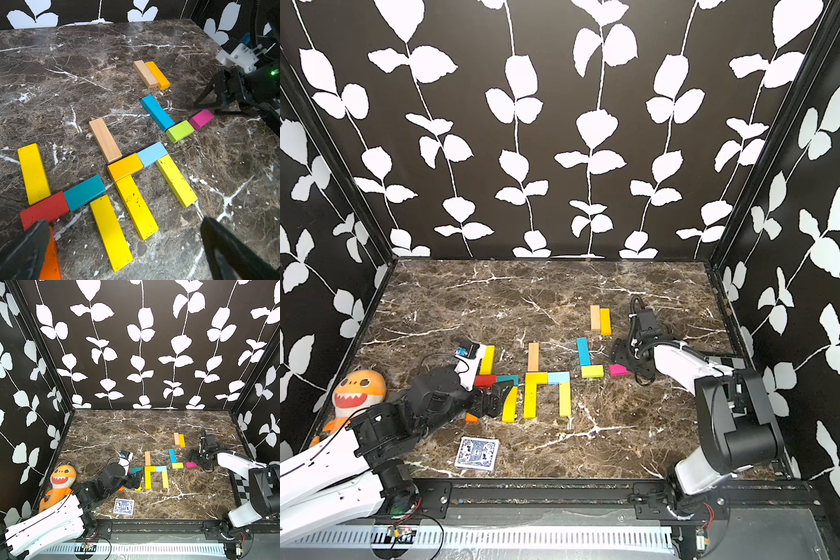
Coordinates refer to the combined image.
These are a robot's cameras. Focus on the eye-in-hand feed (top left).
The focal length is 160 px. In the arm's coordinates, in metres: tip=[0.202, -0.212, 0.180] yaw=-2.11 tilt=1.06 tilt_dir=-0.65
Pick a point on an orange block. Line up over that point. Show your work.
Orange block: pixel (50, 262)
Where the gripper would land: (101, 237)
Gap right in the image ≈ -0.063 m
Gap up in the image ≈ -0.025 m
Image right, in the arm's axes = (cos(yaw), sin(yaw)) = (cos(-2.11), sin(-2.11)) = (-0.513, -0.858)
Image up, in the arm's axes = (-sin(yaw), cos(yaw)) = (0.858, -0.513)
Move = gap right × image right + gap up × image up = -0.063 × (-0.513, -0.858) + (-0.025) × (0.858, -0.513) = (0.011, 0.067) m
Goal = tip + move = (0.202, -0.212) + (0.011, 0.067) = (0.213, -0.145) m
Distance to move = √(0.011² + 0.067²) = 0.068 m
Lined up already (within 0.02 m)? 0.068 ≥ 0.02, so no
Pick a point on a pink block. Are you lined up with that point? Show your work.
Pink block: pixel (202, 118)
Where the gripper would land: (101, 237)
Gap right in the image ≈ 0.217 m
Gap up in the image ≈ 0.223 m
Image right, in the arm's axes = (cos(yaw), sin(yaw)) = (cos(-2.11), sin(-2.11)) = (-0.513, -0.858)
Image up, in the arm's axes = (-sin(yaw), cos(yaw)) = (0.858, -0.513)
Move = gap right × image right + gap up × image up = 0.217 × (-0.513, -0.858) + 0.223 × (0.858, -0.513) = (0.080, -0.301) m
Goal = tip + move = (0.202, -0.212) + (0.080, -0.301) = (0.282, -0.513) m
Distance to move = √(0.080² + (-0.301)²) = 0.311 m
Lined up (within 0.02 m)? 0.311 ≥ 0.02, so no
